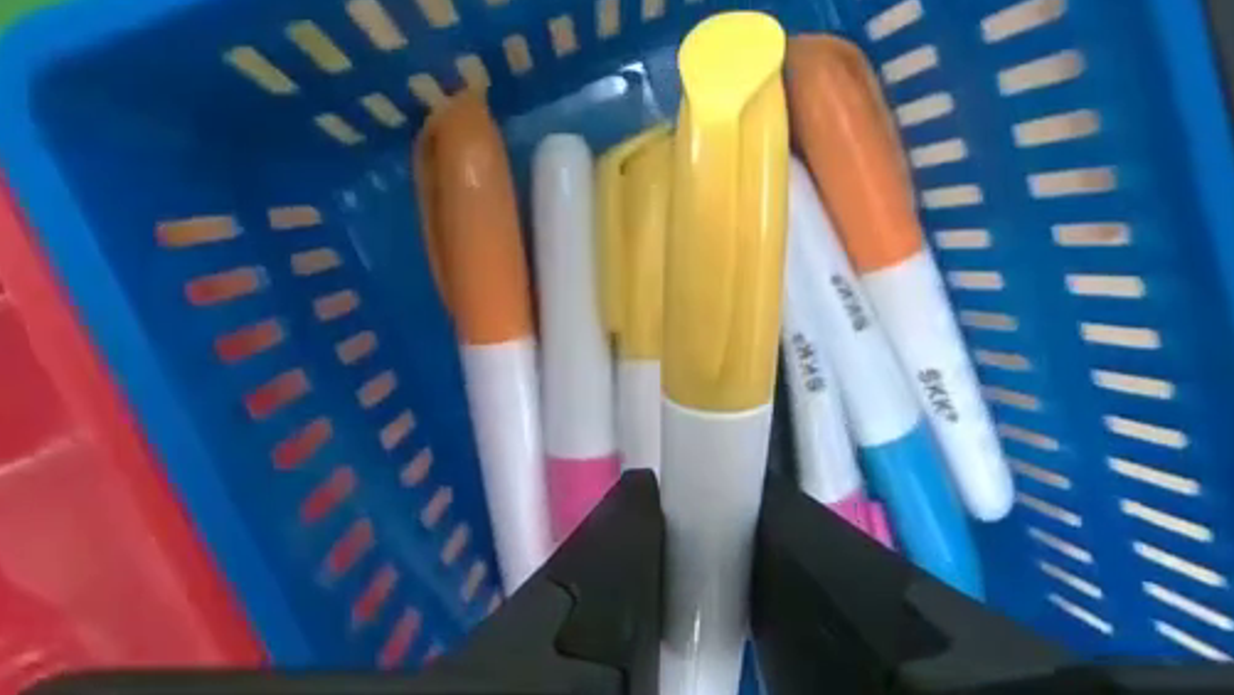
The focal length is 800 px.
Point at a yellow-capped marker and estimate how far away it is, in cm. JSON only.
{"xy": [732, 136], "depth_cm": 7.2}
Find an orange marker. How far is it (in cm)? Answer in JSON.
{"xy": [848, 136], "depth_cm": 12.4}
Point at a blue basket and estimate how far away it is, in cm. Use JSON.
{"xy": [217, 92], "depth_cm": 8.9}
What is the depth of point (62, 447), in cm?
13.5
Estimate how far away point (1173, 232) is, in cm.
9.1
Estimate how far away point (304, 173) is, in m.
0.119
